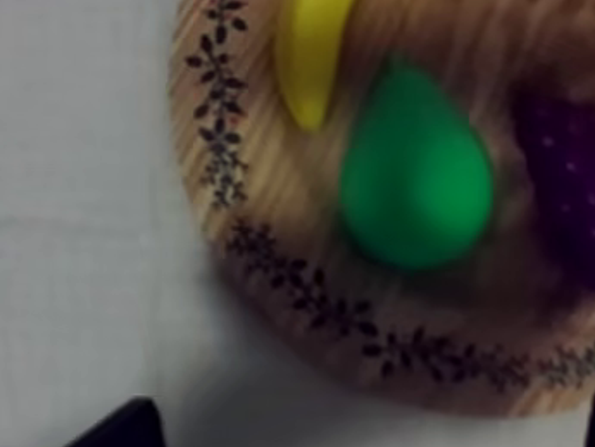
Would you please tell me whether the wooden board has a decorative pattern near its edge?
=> Yes, it does.
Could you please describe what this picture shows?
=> A slightly blurry view from above shows toy-like fruit in yellow, green and purple on a round wooden board with a dark leafy pattern, resting on a pale surface.
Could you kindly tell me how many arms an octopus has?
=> Eight arms
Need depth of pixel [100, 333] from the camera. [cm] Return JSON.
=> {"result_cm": 30.6}
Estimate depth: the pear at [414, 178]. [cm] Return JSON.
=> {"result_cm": 24.1}
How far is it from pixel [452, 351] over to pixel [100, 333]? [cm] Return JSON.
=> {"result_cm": 16.3}
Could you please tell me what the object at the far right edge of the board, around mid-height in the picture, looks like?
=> It looks like a bunch of purple grapes, partly cut off by the edge of the picture.
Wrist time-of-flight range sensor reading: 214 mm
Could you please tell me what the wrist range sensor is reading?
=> 214 mm
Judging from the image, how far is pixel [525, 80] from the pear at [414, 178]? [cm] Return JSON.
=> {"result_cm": 9.0}
